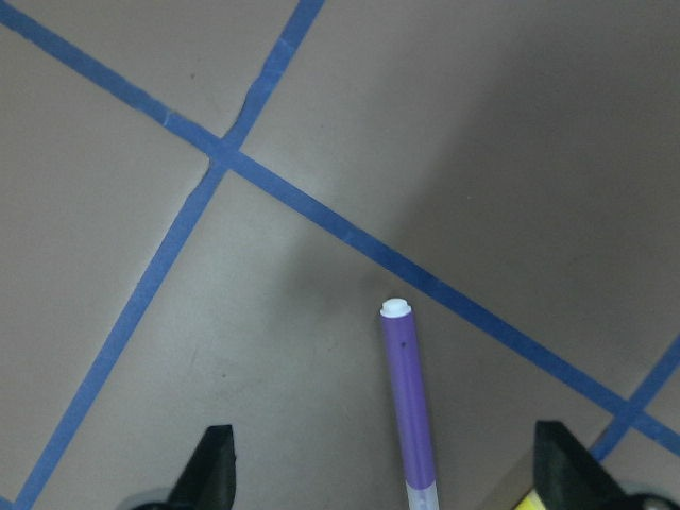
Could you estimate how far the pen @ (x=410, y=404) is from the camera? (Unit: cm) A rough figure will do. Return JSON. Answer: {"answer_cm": 25}
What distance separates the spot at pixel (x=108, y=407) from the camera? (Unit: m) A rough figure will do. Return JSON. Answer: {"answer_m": 0.26}
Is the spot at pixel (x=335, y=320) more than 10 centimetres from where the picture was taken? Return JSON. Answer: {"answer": true}
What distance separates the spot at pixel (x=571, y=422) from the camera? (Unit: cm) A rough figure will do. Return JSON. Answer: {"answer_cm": 25}
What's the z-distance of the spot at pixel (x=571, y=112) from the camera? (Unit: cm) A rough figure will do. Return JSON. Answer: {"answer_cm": 23}
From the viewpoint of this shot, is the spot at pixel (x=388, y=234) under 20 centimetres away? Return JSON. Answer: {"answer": false}
